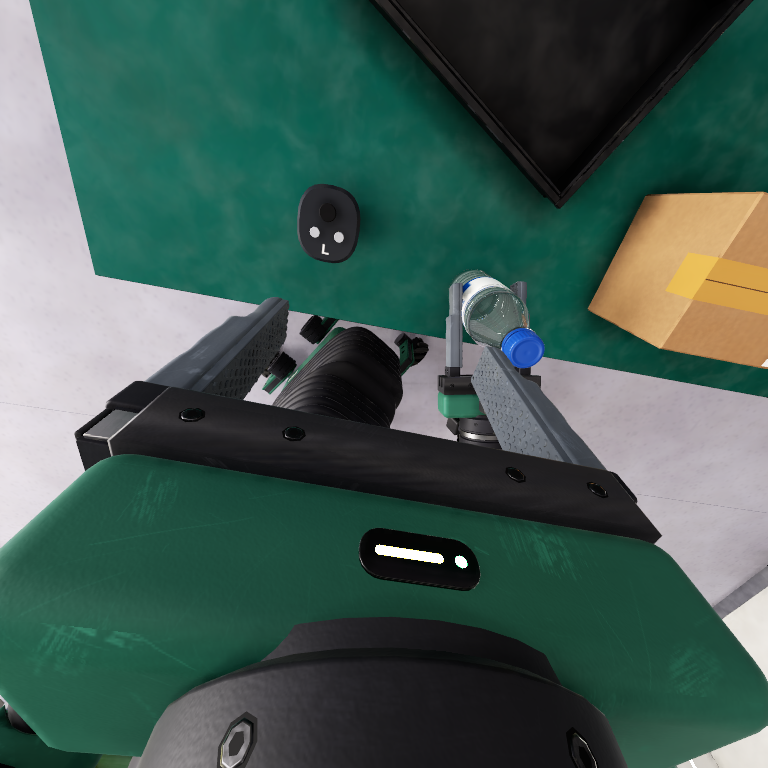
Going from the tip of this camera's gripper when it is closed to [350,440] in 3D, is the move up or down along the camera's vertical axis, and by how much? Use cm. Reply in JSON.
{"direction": "down", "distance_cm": 3.6}

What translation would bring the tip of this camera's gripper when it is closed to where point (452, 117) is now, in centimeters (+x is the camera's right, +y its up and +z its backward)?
(7.7, 28.0, -18.3)

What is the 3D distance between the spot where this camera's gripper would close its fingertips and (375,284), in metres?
0.300

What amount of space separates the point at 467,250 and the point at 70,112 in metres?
0.489

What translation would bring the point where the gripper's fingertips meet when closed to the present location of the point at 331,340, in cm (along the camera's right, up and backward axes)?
(-16.4, 11.2, -82.0)

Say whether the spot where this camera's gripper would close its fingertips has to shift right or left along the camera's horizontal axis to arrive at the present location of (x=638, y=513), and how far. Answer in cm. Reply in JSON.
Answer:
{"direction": "right", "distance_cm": 5.6}

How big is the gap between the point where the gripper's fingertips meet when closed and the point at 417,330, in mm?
319

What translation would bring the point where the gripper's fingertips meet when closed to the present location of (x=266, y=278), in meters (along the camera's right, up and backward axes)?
(-0.166, 0.125, -0.271)

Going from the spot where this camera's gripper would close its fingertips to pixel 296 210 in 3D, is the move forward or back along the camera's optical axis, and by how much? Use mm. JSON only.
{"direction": "forward", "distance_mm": 229}

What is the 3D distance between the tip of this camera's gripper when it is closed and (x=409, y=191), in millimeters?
310

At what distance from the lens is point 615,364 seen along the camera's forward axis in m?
0.522

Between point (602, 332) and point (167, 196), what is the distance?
0.633 meters

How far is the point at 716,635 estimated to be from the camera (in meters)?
0.050

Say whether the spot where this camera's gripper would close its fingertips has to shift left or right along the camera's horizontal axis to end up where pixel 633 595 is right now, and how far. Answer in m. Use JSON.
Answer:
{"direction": "right", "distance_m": 0.040}

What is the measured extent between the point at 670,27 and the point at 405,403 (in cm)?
131.5

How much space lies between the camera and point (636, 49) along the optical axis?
1.106ft

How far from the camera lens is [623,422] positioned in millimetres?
1604

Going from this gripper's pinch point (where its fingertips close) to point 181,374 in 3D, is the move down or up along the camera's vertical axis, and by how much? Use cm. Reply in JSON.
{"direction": "down", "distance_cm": 2.1}

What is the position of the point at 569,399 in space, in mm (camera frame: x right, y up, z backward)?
(882, -74, -1537)

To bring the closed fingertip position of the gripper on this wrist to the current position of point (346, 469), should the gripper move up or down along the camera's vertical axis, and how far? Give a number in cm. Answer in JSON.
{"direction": "down", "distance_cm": 4.0}
